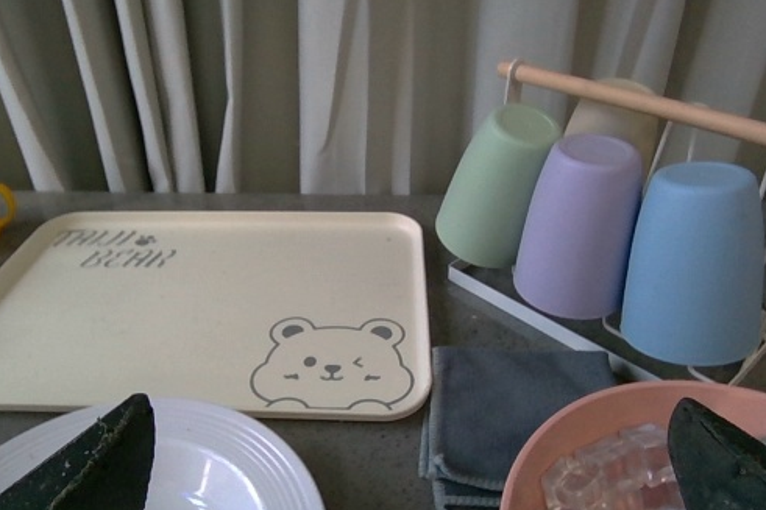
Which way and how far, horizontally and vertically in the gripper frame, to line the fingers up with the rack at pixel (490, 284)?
0.099 metres to the right, 0.197 metres down
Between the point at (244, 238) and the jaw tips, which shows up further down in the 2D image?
the jaw tips
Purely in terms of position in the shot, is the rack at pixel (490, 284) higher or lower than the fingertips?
higher
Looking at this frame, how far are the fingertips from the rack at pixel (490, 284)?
0.432 metres
